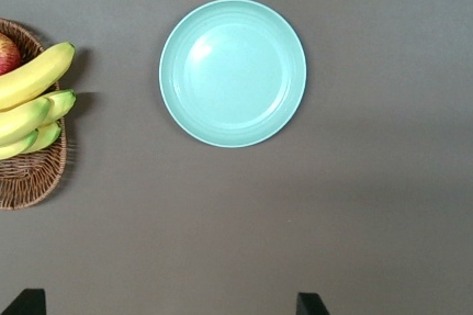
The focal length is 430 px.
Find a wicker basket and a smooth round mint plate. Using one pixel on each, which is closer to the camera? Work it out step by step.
Wicker basket: pixel (13, 183), depth: about 65.2 cm
Smooth round mint plate: pixel (233, 71), depth: about 59.2 cm
Comparison: 59.2 < 65.2
Closer: smooth round mint plate
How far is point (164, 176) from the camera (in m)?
0.64
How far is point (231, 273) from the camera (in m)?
0.67
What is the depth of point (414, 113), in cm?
59.0
